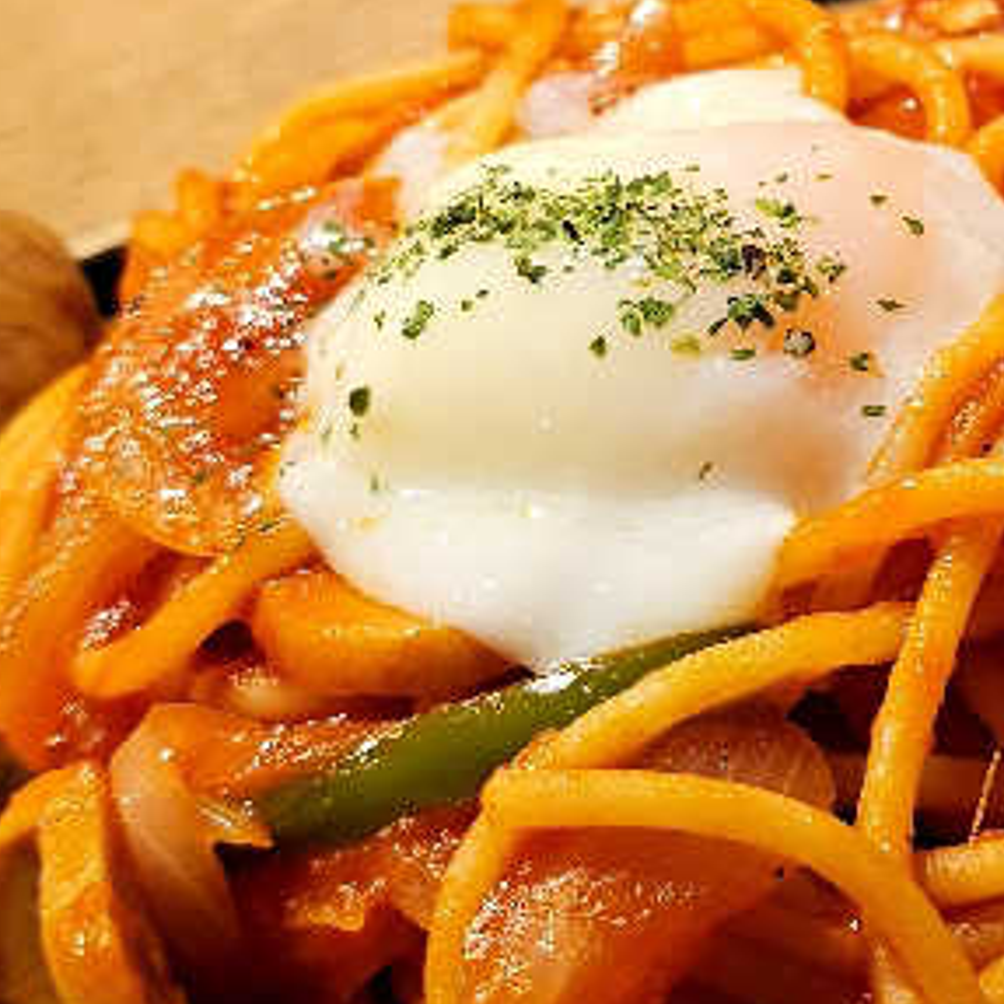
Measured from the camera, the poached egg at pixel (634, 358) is 36 centimetres away.
